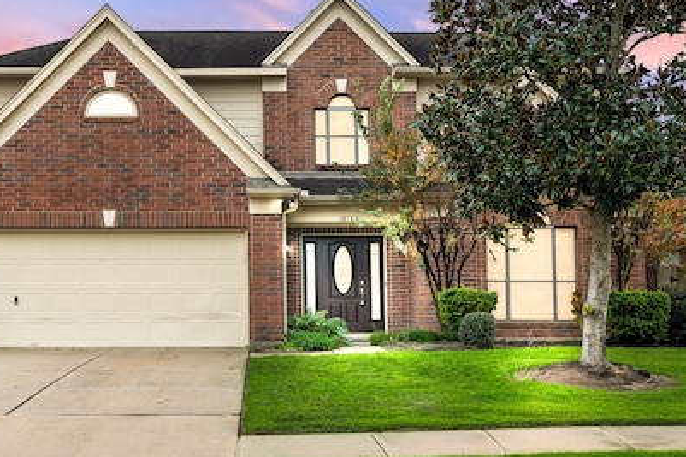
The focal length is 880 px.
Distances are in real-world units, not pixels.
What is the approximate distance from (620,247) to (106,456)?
507 inches

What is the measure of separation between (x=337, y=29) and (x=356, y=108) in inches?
73.3

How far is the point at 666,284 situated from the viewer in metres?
24.1

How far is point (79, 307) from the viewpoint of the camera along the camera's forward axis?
55.2 feet

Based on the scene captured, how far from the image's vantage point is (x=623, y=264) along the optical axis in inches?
730

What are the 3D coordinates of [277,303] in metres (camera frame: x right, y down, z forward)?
(-1.22, 1.41, 16.67)

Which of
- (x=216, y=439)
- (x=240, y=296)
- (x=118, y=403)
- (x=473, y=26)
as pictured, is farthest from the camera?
(x=240, y=296)

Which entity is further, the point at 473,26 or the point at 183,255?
the point at 183,255

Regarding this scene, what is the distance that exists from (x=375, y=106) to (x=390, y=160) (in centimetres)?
256

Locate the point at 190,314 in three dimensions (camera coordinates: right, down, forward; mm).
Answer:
(-2902, 1625, 16880)

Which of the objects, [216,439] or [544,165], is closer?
[216,439]

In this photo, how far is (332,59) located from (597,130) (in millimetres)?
9743

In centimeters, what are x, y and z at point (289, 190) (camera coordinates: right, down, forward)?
(-100, -71, 1658)

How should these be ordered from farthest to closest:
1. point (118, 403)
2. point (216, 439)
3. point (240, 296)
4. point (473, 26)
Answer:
point (240, 296) → point (473, 26) → point (118, 403) → point (216, 439)

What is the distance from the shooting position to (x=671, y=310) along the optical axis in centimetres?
1788

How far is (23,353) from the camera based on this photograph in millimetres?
15842

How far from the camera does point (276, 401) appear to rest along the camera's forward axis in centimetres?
1094

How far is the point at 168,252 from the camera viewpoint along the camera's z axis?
17.0 metres

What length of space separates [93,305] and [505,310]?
8617 mm

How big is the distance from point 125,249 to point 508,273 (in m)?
8.16

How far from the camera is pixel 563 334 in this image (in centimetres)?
1922

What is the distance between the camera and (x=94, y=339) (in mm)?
16812

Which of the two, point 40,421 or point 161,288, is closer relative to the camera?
point 40,421
